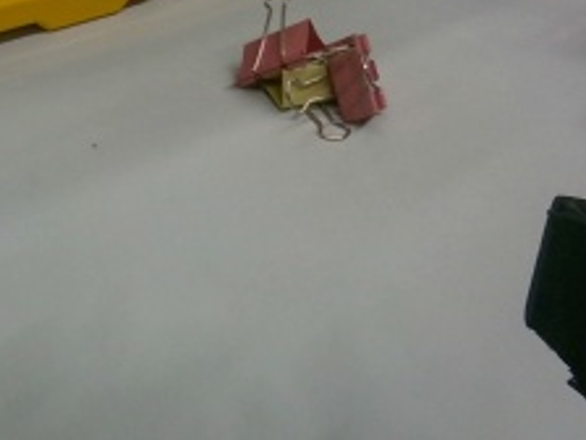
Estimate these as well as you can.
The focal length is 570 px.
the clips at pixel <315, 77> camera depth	29.7cm
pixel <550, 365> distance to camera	23.4cm
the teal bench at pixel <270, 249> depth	Not in the image
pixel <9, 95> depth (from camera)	26.0cm
